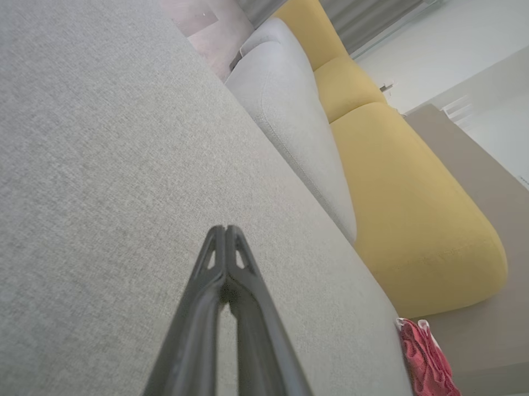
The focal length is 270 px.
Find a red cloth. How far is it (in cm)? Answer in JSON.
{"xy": [429, 365], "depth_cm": 45.5}
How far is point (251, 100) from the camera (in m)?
0.705
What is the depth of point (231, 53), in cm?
195.9
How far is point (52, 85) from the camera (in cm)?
16.0
